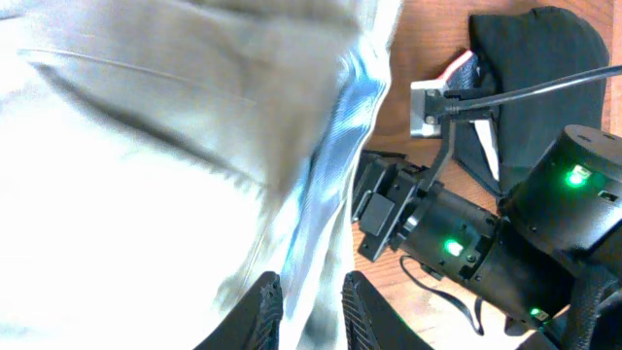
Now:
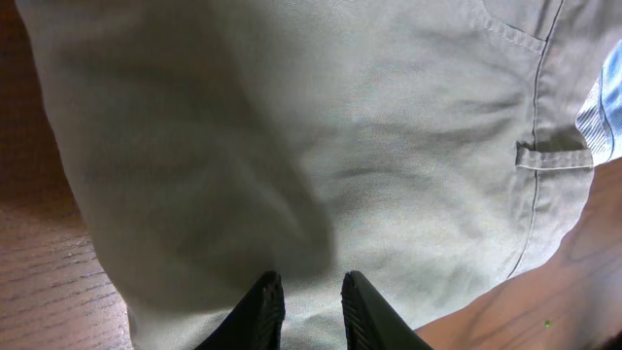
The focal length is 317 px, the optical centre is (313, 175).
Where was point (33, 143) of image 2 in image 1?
out of view
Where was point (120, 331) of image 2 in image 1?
out of view
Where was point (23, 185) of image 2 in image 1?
out of view
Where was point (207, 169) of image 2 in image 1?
out of view
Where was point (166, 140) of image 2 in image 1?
out of view
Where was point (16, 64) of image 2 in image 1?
out of view
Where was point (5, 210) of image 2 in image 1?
out of view
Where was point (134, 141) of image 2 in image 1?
out of view
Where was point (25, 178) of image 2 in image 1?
out of view
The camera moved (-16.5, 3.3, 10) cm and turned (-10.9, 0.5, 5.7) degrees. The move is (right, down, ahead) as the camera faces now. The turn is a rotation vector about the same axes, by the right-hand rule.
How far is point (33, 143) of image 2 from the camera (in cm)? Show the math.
Match in image 1: out of view, so can't triangulate
Depth ≈ 9.7 cm
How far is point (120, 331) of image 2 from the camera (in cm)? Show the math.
Match in image 1: out of view, so can't triangulate
Depth ≈ 12.0 cm
